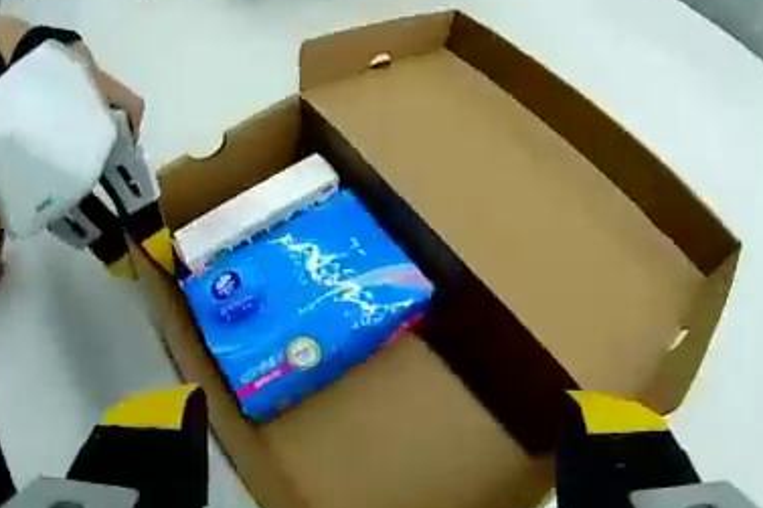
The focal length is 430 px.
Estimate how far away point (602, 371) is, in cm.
18.0
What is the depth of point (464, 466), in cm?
22.9
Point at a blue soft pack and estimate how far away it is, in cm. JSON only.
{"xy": [296, 306], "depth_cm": 23.9}
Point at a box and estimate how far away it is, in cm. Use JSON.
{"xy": [579, 268], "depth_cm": 22.1}
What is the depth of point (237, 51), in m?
0.492
